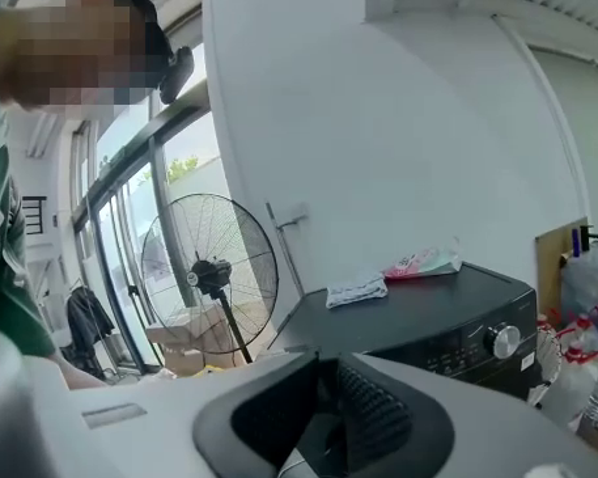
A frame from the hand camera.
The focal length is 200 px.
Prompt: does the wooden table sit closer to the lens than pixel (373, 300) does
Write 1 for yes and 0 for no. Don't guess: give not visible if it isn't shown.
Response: not visible

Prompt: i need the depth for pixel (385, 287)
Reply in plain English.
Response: The camera sees pixel (385, 287) at a depth of 49.1 centimeters.

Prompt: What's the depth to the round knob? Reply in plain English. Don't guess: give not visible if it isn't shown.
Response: The depth of the round knob is 19.2 centimeters.

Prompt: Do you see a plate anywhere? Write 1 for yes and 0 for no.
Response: 0

